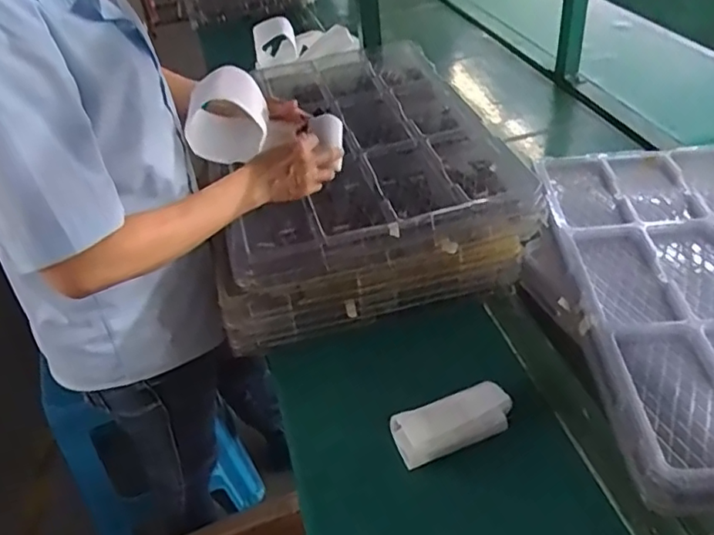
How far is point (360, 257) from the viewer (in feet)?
2.41

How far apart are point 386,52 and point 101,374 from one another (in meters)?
0.81

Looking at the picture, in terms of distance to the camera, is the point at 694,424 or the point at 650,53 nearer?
the point at 694,424

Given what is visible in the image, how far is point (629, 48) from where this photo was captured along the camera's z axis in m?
1.50

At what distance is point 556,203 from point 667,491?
1.429ft

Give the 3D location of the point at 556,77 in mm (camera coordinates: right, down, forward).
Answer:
(454, -433, 1351)

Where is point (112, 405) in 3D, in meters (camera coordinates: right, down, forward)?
(-0.340, 0.192, 0.822)

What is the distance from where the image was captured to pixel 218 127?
2.531 ft

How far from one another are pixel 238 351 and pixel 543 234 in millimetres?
461

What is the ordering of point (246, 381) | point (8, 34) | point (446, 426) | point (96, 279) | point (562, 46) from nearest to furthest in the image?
point (8, 34)
point (96, 279)
point (446, 426)
point (246, 381)
point (562, 46)

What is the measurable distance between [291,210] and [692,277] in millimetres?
507

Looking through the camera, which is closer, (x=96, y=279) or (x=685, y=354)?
(x=96, y=279)

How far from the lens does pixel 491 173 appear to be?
84.2 centimetres

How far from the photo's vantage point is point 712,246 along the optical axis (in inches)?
30.59

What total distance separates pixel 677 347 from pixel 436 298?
294 mm

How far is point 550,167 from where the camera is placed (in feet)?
3.06

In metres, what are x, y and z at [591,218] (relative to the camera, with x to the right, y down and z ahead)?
(0.331, -0.069, 0.834)

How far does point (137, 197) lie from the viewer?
0.71m

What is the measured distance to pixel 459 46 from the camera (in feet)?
5.88

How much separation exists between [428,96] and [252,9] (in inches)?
42.48

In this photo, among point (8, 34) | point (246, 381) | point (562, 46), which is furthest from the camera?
point (562, 46)

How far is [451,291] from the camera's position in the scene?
81.0 cm

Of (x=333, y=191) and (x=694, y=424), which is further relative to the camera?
(x=333, y=191)
